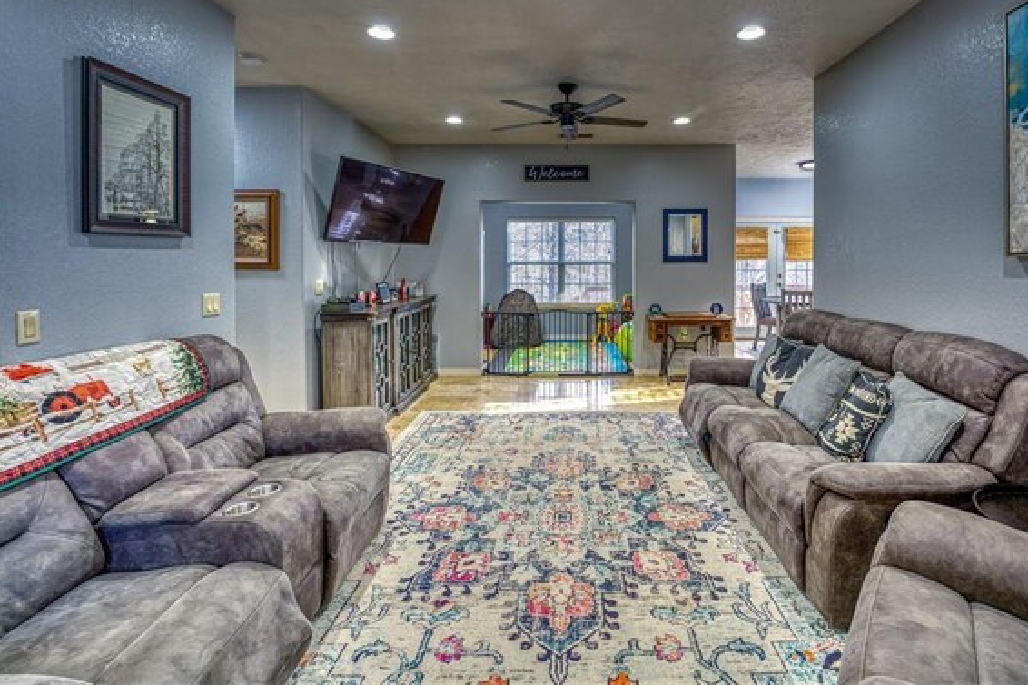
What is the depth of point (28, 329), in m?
1.927
